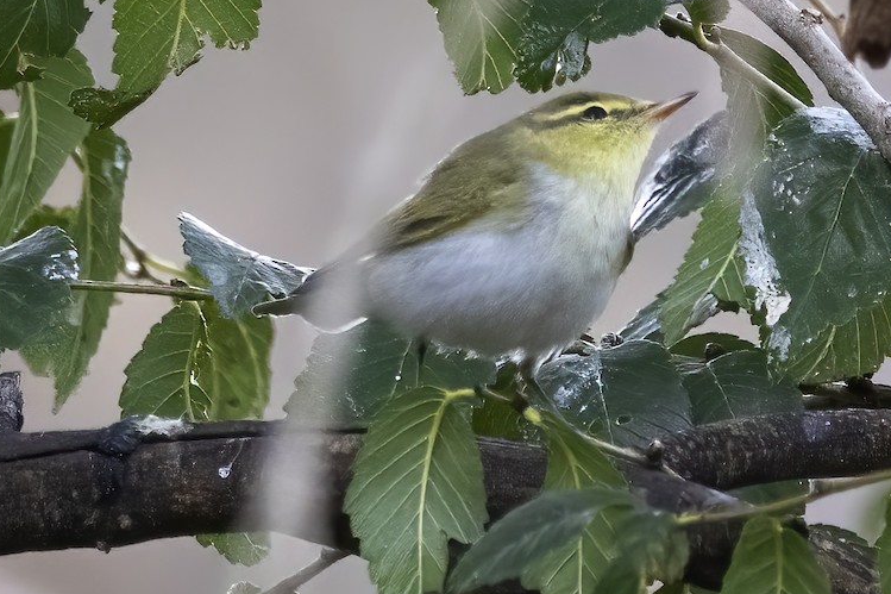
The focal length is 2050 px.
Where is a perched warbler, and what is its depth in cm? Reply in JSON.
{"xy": [501, 237], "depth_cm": 58.7}
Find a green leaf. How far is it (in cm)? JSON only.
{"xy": [93, 256], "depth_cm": 54.7}
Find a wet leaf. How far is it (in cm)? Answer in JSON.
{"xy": [416, 487], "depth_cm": 44.4}
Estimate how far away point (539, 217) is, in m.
0.591
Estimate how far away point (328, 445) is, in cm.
48.6
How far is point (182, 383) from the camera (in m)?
0.544
